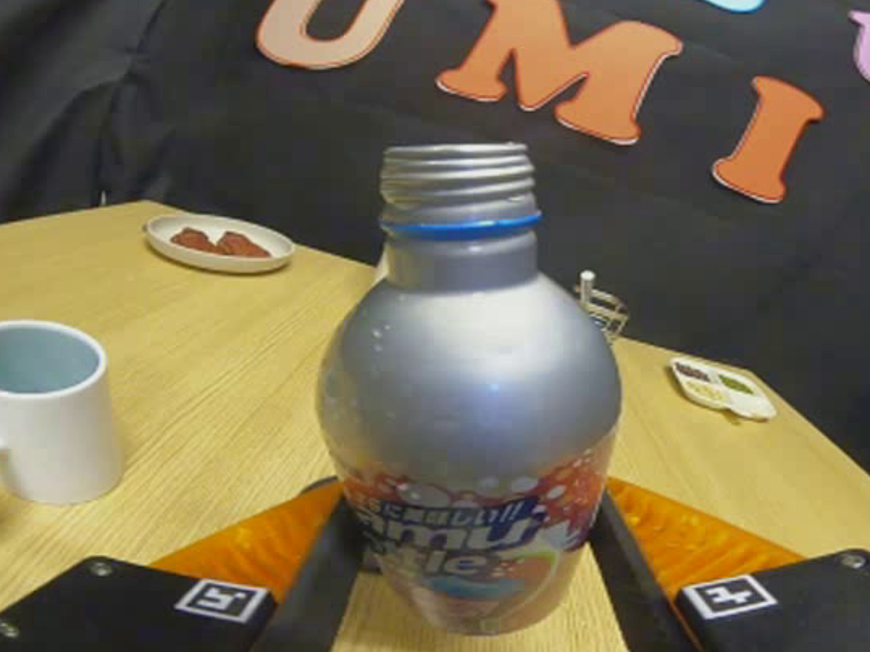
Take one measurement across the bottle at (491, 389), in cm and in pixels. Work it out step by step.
True size ≈ 6.3 cm
Edge pixels: (326, 350), (618, 420)
Size in pixels = √((618 − 326)² + (420 − 350)²) = 300 px
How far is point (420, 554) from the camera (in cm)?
10.4
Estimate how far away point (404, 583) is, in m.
0.117
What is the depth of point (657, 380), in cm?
70.0
